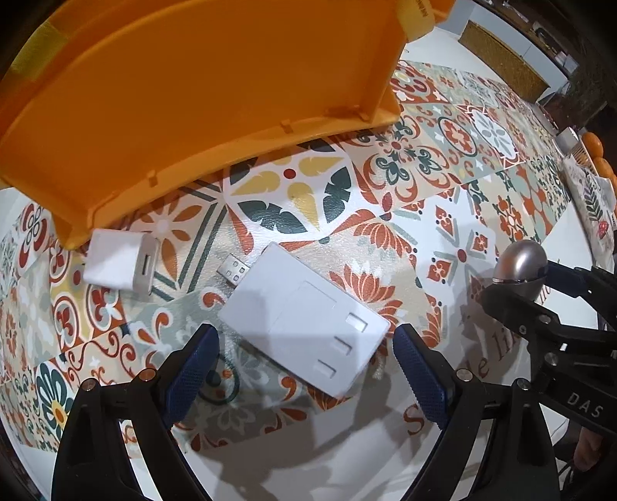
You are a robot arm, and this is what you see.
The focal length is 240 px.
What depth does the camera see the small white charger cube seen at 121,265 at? 10 cm
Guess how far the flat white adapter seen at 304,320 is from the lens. 11 cm
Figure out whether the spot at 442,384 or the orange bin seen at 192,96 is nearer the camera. the spot at 442,384
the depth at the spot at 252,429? 11 cm
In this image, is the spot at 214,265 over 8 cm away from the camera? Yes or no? yes
